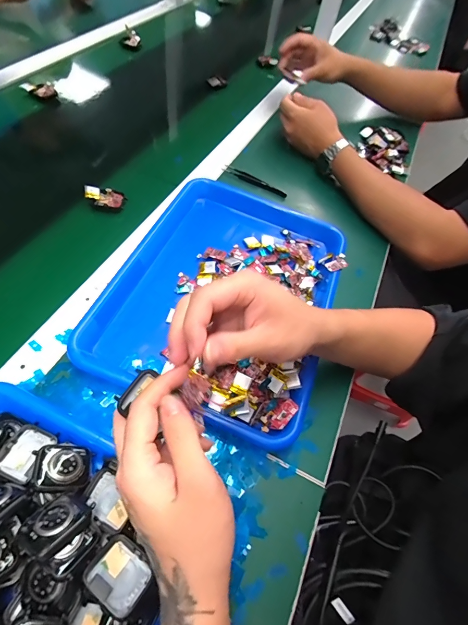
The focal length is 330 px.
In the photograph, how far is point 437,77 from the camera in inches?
25.34

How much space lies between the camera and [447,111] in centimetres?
68.8

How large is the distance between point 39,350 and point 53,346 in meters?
0.013

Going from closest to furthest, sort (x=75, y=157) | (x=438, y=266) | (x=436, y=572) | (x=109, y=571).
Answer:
1. (x=109, y=571)
2. (x=436, y=572)
3. (x=438, y=266)
4. (x=75, y=157)

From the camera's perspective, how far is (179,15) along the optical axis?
950 millimetres

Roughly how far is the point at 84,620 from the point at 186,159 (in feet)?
4.175

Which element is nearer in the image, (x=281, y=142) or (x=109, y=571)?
(x=109, y=571)

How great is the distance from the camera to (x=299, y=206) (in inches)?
21.97

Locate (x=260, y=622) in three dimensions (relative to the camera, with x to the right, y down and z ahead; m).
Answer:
(0.021, 0.243, 0.262)

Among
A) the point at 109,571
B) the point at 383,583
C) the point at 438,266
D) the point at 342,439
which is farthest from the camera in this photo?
the point at 342,439

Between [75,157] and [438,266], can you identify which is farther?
[75,157]

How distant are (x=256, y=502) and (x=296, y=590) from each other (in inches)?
2.82

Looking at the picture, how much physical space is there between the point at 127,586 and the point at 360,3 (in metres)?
1.928

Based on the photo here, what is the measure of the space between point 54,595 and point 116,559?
4.2cm

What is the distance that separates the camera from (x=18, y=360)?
34.3 cm

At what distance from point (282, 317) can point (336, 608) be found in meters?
0.328

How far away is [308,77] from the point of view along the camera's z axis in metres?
0.682

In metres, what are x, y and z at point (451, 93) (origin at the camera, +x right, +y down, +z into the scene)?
(0.432, -0.435, 0.660)

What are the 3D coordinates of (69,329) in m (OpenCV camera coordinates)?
(-0.182, 0.019, 0.367)

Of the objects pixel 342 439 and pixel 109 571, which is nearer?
pixel 109 571

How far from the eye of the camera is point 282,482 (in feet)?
1.061

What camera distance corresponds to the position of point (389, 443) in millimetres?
507

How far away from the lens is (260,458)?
0.331 m
